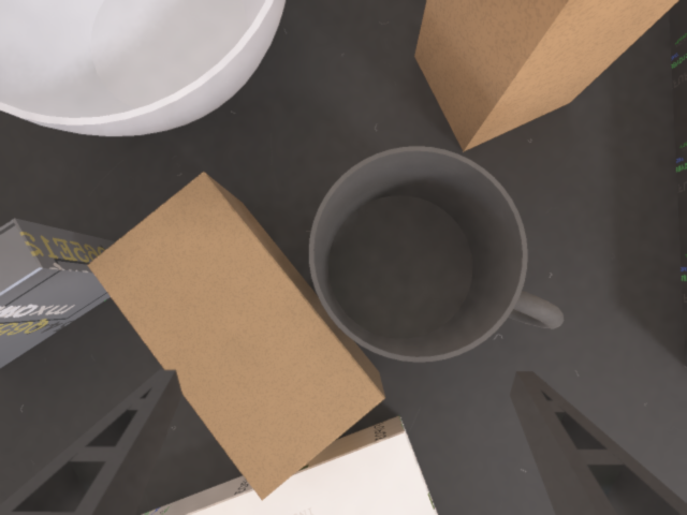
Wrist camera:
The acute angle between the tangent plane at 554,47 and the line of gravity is 0 degrees.
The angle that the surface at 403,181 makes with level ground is 90 degrees.
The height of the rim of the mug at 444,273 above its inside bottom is 8.2 cm.
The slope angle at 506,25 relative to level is 90 degrees.
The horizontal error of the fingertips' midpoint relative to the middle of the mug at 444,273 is 5.2 cm.
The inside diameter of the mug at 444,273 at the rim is 9.3 cm.
